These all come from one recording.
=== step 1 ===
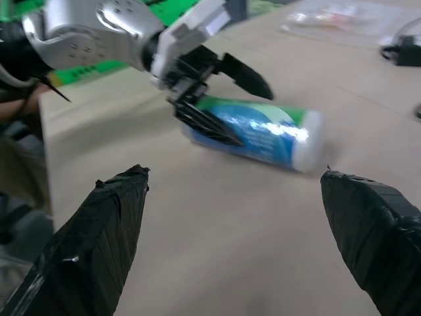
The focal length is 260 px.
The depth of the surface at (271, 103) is 13.0 inches.
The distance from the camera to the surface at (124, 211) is 3.0 inches.
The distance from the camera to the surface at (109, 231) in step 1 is 2.6 inches.
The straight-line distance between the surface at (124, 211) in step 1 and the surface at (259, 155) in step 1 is 7.5 inches.
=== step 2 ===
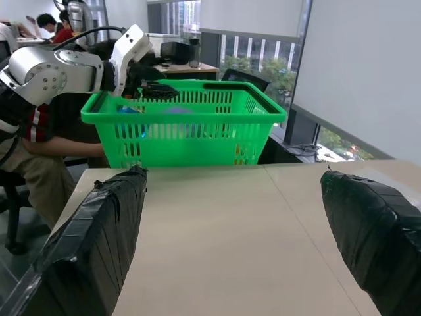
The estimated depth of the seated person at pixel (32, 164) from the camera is 35.4 inches.
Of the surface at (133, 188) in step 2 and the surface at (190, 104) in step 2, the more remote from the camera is the surface at (190, 104) in step 2.
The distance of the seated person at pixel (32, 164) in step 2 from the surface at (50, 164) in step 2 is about 2.2 inches.
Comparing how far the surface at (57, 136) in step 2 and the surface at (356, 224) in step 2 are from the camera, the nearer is the surface at (356, 224) in step 2.
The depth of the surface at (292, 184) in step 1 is 9.4 inches.
